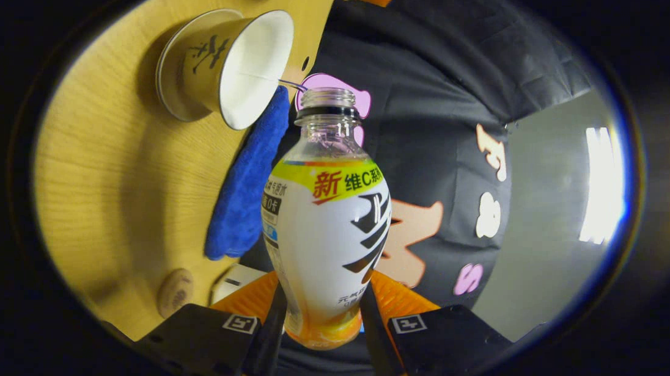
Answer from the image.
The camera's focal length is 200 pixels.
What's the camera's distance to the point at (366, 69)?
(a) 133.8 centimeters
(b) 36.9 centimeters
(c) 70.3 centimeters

(c) 70.3 centimeters

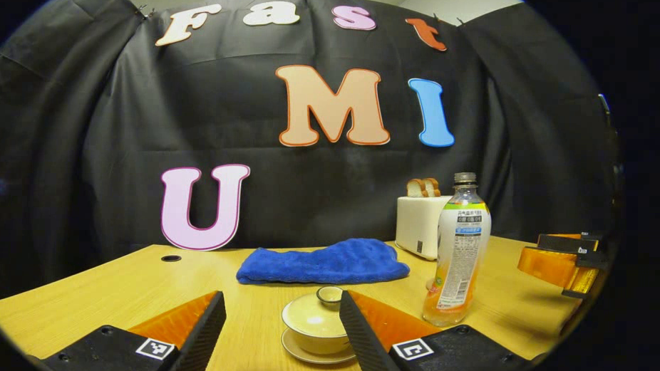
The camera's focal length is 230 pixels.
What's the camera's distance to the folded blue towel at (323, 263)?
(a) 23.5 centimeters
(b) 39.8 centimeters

(b) 39.8 centimeters

